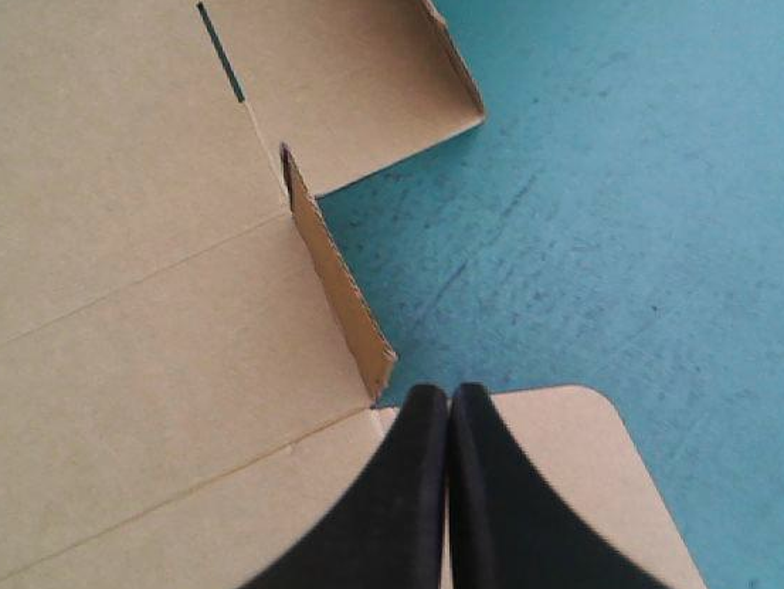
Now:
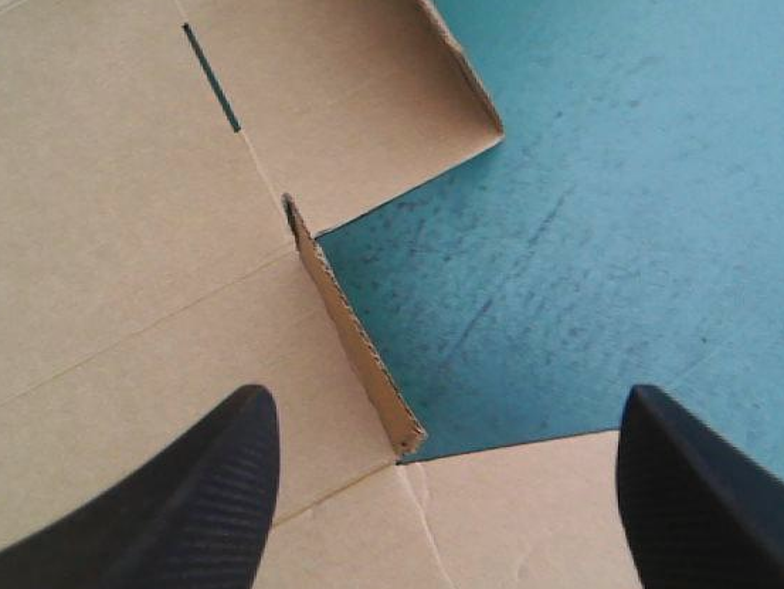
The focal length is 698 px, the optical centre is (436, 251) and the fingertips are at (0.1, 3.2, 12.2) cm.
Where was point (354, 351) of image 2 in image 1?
[339, 299]
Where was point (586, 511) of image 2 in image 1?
[539, 457]
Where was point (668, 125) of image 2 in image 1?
[632, 115]
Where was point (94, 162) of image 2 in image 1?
[108, 124]
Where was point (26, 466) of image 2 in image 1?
[27, 398]
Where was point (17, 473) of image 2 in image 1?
[19, 404]
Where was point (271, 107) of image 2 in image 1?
[273, 81]
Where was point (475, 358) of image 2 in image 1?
[448, 316]
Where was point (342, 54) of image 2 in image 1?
[341, 37]
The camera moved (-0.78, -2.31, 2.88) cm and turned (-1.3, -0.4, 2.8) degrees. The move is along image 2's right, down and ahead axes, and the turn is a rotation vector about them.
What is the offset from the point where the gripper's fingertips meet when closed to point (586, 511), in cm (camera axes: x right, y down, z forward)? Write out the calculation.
Same point in image 1: (539, 457)
Lens distortion: small
With the camera's turn undone = (539, 457) rotated by (1.3, 0.4, -2.8) degrees = (553, 435)
Disparity in y = 435 - 511 = -76 px
Pixels from centre = 435 - 251 = 184 px
Depth = (focal length * move down - pixels from centre * move ahead) / disparity = (698 * (-2.31) - 184 * 2.88) / (-76) = (-1612.38 - 529.92) / (-76) = -2142.3 / (-76) = 28.2 cm
Right of the camera = (x - centre x) * depth / focal length = (586 - 436) * 28.2 / 698 = 6.1 cm
Down from the camera = (y - centre y) * depth / focal length = (511 - 251) * 28.2 / 698 = 10.5 cm
Offset = (right, down, depth) - fingertips = (6.1, 10.5, 28.2) - (0.1, 3.2, 12.2) = (6.0, 7.3, 16.0) cm
Between the fingers? no
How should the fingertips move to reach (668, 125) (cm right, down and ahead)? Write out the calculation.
Same point in image 1: (632, 115)
Lens distortion: small
With the camera's turn undone = (632, 115) rotated by (1.3, 0.4, -2.8) degrees = (631, 89)
Disparity in x = 631 - 668 = -37 px
Pixels from centre = 631 - 436 = 195 px
Depth = (focal length * move right - pixels from centre * move ahead) / disparity = (698 * (-0.78) - 195 * 2.88) / (-37) = (-544.44 - 561.6) / (-37) = -1106.04 / (-37) = 29.9 cm
Right of the camera = (x - centre x) * depth / focal length = (668 - 436) * 29.9 / 698 = 9.9 cm
Down from the camera = (y - centre y) * depth / focal length = (125 - 251) * 29.9 / 698 = -5.4 cm
Offset = (right, down, depth) - fingertips = (9.9, -5.4, 29.9) - (0.1, 3.2, 12.2) = (9.8, -8.6, 17.7) cm
Between the fingers? no
